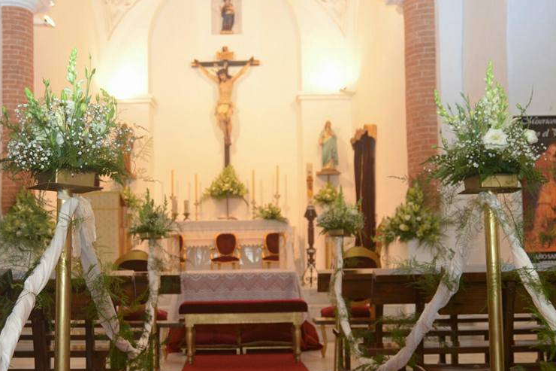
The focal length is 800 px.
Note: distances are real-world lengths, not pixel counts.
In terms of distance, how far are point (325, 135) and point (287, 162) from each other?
4.02ft

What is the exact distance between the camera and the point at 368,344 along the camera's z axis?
652 cm

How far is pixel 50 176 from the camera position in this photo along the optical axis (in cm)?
383

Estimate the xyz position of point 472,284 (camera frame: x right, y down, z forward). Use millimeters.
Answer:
(1241, 627, 5135)

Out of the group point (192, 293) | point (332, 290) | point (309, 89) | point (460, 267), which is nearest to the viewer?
point (460, 267)

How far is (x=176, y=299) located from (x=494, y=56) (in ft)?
15.8

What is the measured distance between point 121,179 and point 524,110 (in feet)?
7.04

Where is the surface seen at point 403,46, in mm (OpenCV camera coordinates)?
(1841, -2035, 11723)

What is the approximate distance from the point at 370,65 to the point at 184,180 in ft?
15.1

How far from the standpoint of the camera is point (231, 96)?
16347mm

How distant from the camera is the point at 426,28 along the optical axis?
10311mm

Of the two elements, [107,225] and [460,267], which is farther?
[107,225]

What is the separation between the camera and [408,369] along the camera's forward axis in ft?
23.1

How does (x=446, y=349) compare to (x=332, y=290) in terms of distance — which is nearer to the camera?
(x=446, y=349)

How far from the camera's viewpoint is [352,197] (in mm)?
15557

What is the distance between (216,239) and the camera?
14.2 m

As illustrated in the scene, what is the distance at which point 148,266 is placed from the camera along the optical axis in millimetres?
6639

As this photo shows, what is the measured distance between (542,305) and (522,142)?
3.01 feet

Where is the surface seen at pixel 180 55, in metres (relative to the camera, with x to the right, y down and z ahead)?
(-2.03, -2.71, 16.56)

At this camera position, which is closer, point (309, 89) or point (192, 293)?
point (192, 293)

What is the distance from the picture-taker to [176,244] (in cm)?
1450

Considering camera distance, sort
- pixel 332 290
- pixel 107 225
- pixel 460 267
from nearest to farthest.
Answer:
pixel 460 267, pixel 332 290, pixel 107 225

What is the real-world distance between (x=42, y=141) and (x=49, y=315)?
33.7 inches
